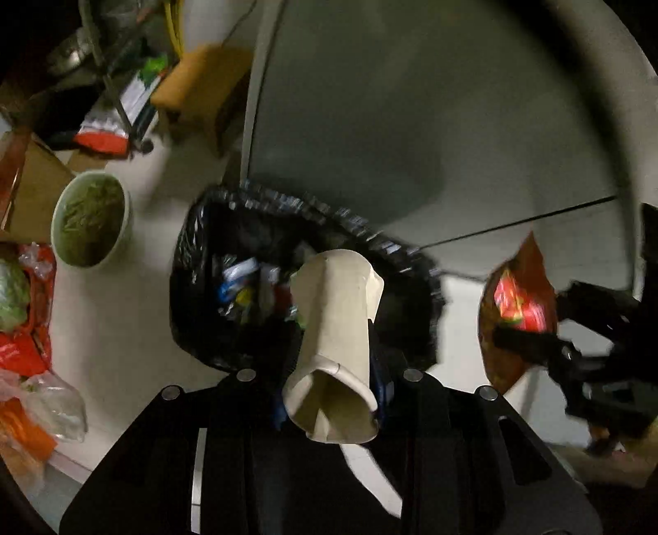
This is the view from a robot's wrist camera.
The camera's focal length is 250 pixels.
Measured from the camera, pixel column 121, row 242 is 48.6 centimetres away.
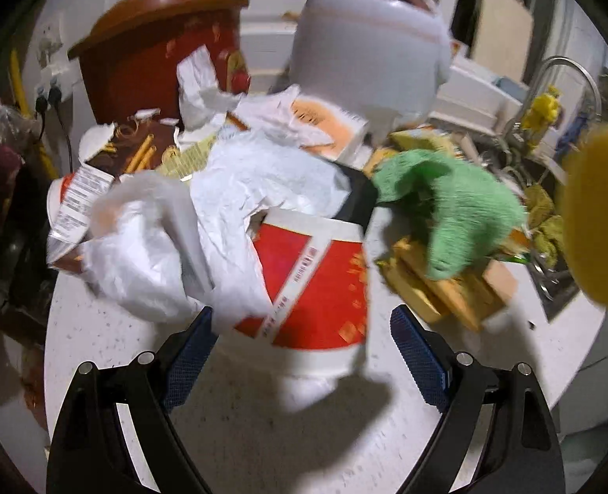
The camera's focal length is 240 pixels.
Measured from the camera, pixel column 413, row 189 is 19.6 centimetres away.
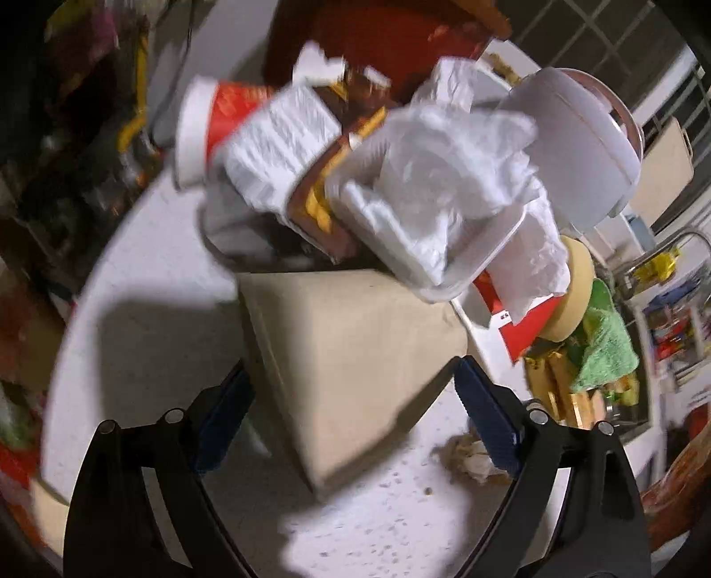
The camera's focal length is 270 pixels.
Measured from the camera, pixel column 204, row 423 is 6.6 centimetres away.
